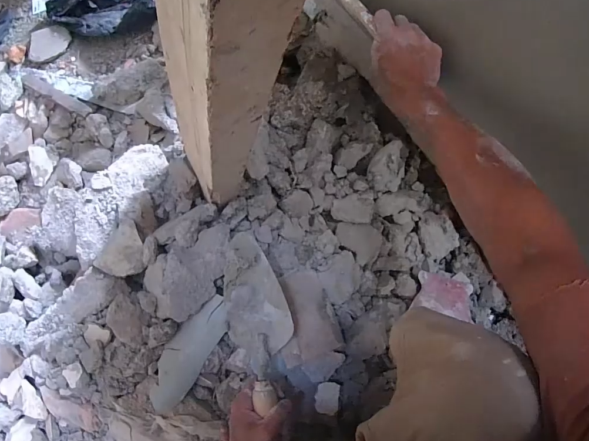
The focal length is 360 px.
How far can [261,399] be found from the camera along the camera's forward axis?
0.434 metres

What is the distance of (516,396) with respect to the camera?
19.7 centimetres

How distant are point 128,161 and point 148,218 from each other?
4.05 inches

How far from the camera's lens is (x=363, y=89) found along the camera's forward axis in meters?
0.675

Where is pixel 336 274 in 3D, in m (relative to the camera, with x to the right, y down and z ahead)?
(0.066, 0.087, 0.573)

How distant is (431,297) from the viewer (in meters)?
0.633

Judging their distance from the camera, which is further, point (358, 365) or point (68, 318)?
point (358, 365)

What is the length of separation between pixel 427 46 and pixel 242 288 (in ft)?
1.315

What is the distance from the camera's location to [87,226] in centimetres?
47.7

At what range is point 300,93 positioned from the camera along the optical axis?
0.636 meters

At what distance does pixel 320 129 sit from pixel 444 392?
1.678ft

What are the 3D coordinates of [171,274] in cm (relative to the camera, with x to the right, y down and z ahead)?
(-16.5, 7.0, 45.8)

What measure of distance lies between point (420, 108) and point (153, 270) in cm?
41.7

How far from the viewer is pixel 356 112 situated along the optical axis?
0.676 metres

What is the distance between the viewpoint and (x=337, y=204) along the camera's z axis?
25.60 inches

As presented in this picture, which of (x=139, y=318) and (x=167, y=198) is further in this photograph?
(x=167, y=198)

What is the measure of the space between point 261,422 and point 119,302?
0.259m

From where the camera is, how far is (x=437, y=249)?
2.267ft

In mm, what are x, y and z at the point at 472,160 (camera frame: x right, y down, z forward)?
(182, -64, 338)

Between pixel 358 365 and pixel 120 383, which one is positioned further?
pixel 358 365

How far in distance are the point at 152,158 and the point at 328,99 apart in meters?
0.321
